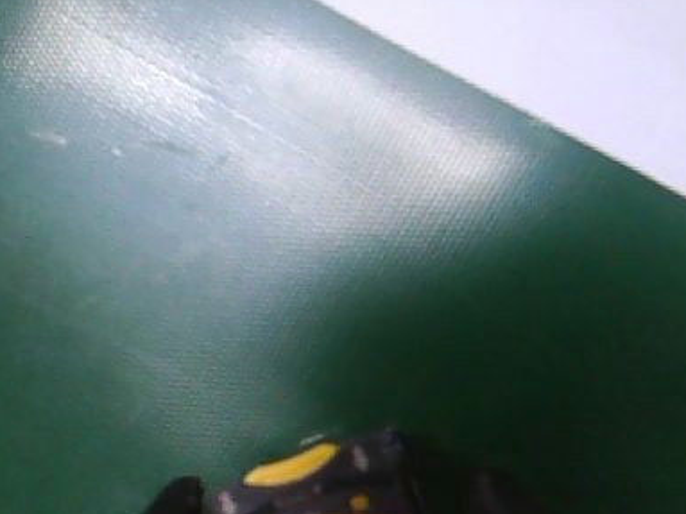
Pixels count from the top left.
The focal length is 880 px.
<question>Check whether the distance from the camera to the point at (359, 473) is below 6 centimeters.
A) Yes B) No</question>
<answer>B</answer>
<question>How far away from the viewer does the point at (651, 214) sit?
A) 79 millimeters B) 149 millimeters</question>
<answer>B</answer>
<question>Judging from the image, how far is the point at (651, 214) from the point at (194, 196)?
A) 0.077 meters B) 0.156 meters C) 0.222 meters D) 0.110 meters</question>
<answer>A</answer>
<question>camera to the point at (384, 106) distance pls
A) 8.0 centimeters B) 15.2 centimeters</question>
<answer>B</answer>
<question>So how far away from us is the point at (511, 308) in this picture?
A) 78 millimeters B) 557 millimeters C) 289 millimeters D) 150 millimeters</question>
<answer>D</answer>
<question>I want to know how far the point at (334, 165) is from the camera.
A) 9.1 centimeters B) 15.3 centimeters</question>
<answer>B</answer>
